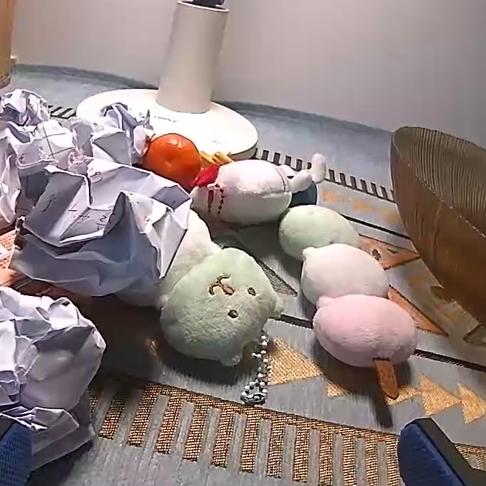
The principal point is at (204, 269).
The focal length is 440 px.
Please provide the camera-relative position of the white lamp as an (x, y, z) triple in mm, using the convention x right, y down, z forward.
-24, -169, 370
